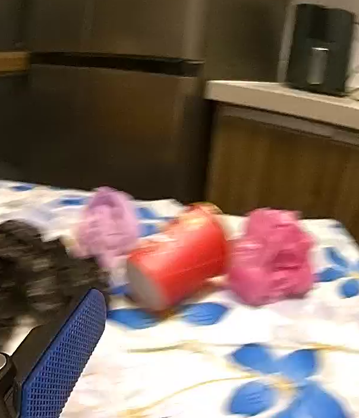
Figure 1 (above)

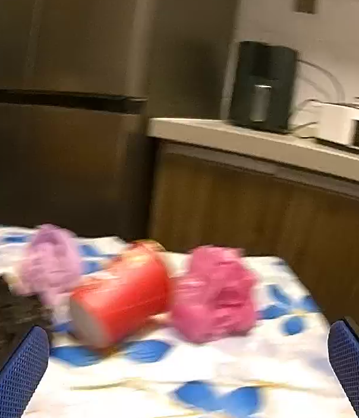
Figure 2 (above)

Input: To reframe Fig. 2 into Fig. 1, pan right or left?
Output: left
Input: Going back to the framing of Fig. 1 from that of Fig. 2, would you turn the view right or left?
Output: left
